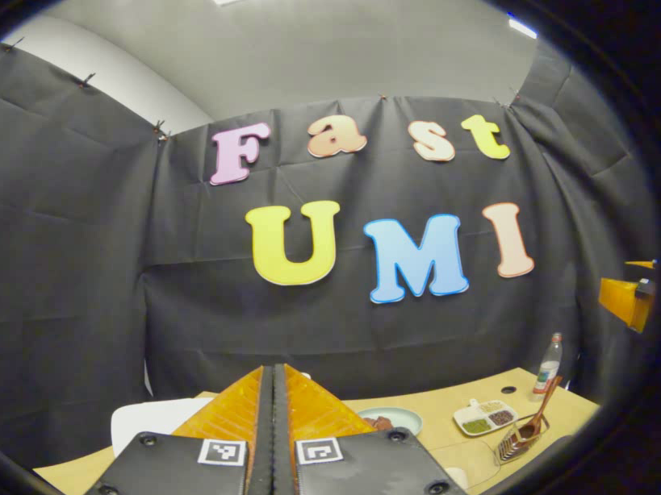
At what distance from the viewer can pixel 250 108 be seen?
261.7cm

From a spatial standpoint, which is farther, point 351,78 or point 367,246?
point 351,78

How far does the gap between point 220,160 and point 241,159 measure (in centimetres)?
11.3

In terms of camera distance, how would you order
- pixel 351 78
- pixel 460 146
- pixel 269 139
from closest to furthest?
pixel 460 146 < pixel 269 139 < pixel 351 78

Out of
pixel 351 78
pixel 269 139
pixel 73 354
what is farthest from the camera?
pixel 351 78

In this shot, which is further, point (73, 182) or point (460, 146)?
point (460, 146)

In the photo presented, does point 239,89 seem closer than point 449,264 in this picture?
No

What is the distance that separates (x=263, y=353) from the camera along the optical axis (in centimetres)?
84.7

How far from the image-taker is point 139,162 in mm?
1013

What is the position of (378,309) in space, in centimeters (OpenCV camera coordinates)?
(17.2, 23.6, 84.6)

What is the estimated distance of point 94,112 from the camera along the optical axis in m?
0.653

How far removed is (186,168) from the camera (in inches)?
43.83

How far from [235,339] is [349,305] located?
17.65 inches

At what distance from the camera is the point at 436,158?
3.068 ft

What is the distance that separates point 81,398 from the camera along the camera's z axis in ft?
1.441

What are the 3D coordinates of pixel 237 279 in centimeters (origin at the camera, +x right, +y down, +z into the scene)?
(-34.7, 13.8, 91.9)

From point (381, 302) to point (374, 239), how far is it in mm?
249

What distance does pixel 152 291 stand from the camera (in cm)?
94.1

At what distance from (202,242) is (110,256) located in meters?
0.429

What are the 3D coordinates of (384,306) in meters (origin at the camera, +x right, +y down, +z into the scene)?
(0.191, 0.224, 0.846)

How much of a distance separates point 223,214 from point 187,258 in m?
0.267

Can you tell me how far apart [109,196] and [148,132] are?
60.5 cm

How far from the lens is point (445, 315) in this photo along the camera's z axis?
2.599 feet
